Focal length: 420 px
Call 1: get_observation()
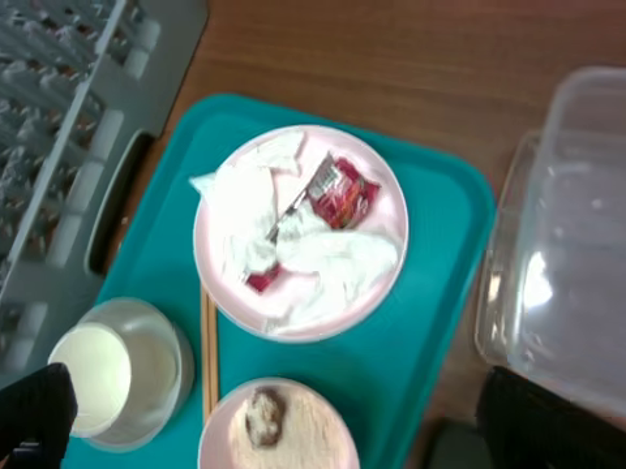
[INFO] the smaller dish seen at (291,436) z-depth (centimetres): 32
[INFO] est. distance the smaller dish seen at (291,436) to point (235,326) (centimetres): 10
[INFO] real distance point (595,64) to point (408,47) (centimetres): 15
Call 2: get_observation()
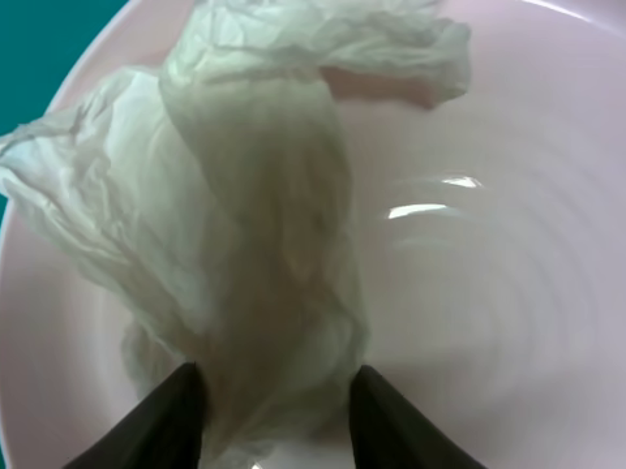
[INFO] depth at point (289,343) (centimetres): 9
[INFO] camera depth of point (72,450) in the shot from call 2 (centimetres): 9
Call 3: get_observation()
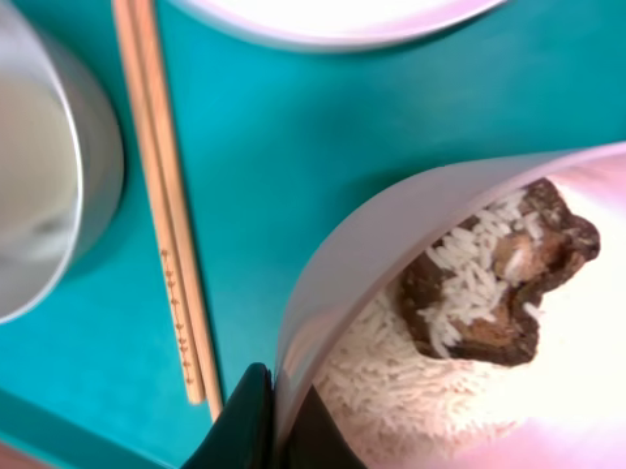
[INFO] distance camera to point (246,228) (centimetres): 17
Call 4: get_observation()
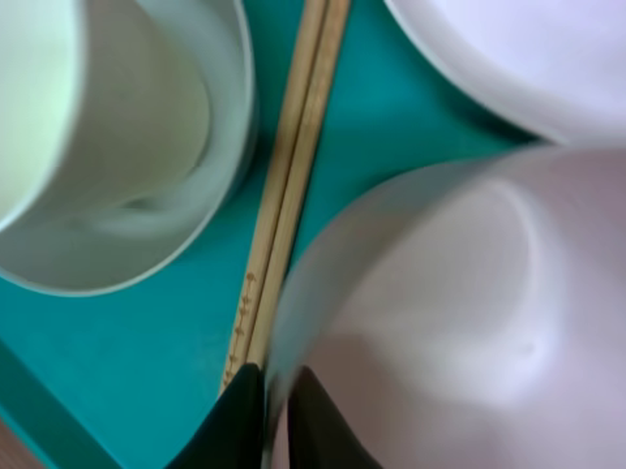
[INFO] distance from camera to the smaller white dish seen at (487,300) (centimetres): 12
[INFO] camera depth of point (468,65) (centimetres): 13
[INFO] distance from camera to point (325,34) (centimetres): 14
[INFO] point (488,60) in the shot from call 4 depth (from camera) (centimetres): 13
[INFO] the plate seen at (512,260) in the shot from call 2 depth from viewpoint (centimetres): 10
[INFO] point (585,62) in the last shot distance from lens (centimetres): 13
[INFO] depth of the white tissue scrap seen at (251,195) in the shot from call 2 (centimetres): 9
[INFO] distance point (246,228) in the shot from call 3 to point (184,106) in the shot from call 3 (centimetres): 5
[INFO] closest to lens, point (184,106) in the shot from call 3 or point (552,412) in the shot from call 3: point (552,412) in the shot from call 3
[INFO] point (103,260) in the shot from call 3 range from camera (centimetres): 18
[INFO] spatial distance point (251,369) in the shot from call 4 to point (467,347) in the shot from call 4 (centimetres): 6
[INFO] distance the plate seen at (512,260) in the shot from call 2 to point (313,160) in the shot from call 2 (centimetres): 5
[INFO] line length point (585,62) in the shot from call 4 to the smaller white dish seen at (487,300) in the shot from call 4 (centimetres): 8
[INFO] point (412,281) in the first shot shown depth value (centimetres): 35
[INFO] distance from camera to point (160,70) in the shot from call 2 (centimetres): 8
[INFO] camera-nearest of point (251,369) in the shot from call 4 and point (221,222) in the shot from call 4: point (251,369) in the shot from call 4
